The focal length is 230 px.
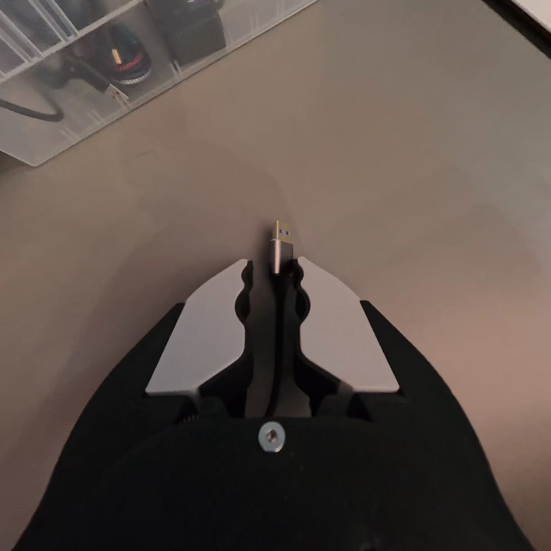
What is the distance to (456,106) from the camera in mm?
158

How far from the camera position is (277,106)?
0.171m

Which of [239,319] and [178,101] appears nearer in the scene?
[239,319]

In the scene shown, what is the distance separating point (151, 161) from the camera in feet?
0.563

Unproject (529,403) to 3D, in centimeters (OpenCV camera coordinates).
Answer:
(13.3, 6.7, 12.1)

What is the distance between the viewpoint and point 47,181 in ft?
0.578

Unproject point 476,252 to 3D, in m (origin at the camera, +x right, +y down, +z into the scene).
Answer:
(0.121, -0.014, 0.139)

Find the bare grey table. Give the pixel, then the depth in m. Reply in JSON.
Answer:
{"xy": [387, 178], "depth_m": 0.153}

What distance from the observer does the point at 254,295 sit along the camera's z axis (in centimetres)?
14.6

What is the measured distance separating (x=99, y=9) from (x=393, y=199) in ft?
0.652

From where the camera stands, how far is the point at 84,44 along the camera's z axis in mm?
135

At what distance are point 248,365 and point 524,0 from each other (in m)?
0.307

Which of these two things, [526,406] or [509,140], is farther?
[509,140]

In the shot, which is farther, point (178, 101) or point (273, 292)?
point (178, 101)

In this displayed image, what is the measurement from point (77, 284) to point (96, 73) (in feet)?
0.456

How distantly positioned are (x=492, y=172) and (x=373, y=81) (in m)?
0.103

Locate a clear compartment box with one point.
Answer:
(89,74)

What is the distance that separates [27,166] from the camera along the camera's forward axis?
18.0 centimetres

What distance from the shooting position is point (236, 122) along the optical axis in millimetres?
172
